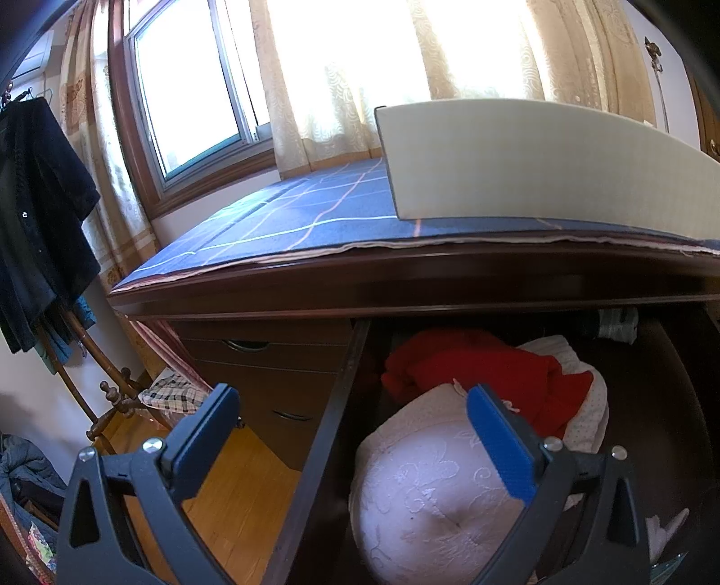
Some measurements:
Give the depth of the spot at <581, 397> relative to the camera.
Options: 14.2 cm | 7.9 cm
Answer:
14.2 cm
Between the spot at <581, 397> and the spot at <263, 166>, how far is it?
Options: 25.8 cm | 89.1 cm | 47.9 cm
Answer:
89.1 cm
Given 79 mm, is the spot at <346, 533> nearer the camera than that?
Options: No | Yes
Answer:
No
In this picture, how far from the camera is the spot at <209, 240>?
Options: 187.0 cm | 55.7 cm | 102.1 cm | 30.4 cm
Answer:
30.4 cm
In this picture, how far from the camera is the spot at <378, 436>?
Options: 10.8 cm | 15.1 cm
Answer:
15.1 cm
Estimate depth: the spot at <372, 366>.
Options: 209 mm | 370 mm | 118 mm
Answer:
209 mm
